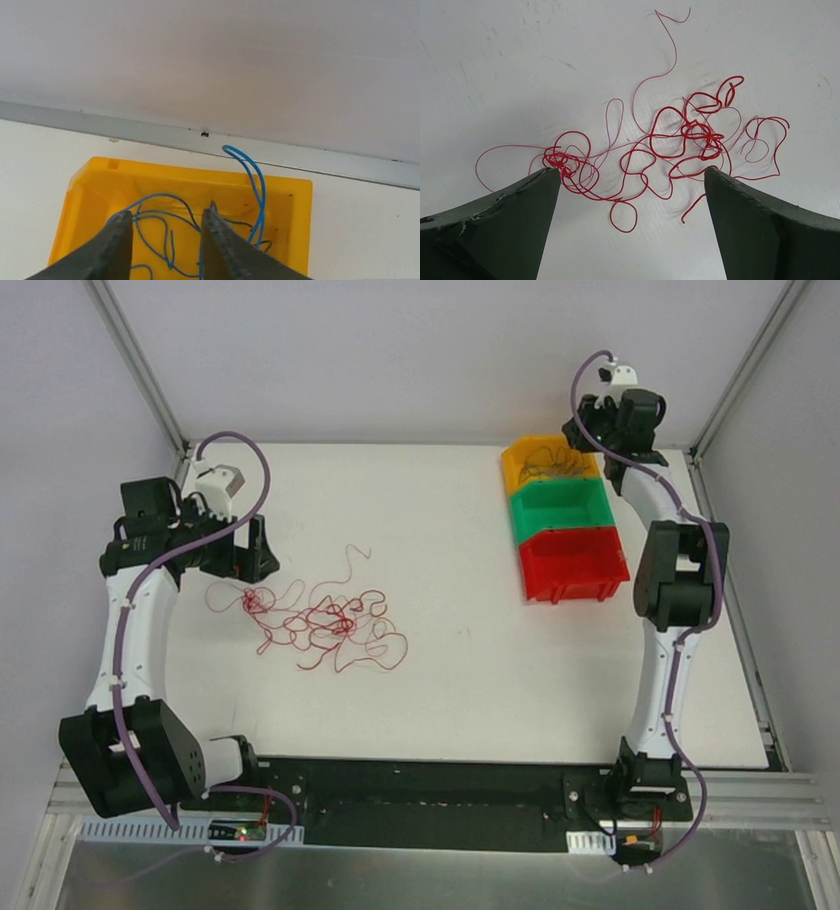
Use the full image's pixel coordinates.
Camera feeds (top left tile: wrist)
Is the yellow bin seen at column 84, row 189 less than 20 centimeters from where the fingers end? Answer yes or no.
Yes.
